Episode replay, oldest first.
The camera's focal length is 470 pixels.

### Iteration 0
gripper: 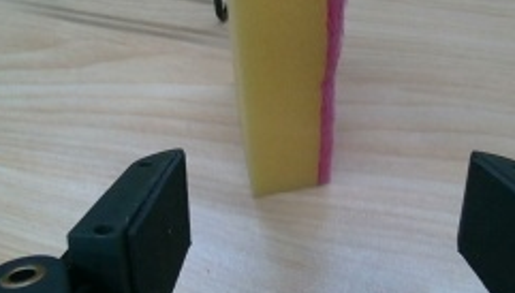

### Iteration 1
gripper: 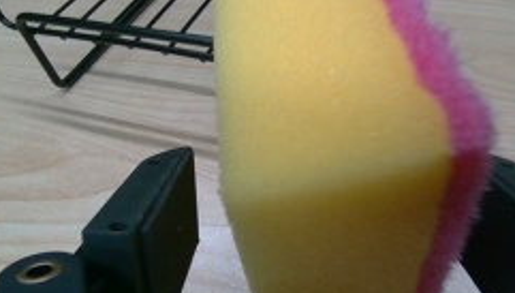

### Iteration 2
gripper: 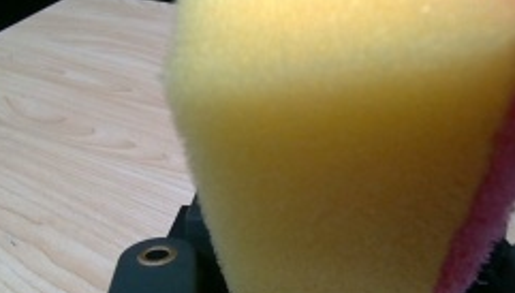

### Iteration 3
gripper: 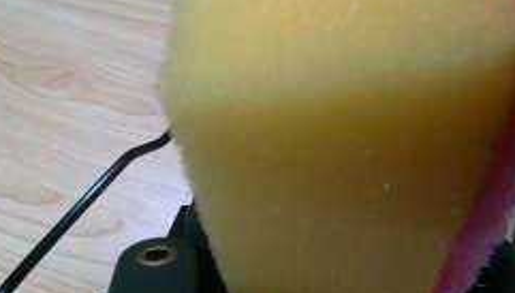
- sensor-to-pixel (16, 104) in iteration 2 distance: 482mm
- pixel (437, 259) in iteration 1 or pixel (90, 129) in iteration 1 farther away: pixel (90, 129) in iteration 1
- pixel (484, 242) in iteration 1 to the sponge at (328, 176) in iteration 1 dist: 54mm
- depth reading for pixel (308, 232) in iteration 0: 167mm
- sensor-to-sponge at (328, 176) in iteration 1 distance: 50mm
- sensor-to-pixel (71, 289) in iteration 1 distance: 64mm
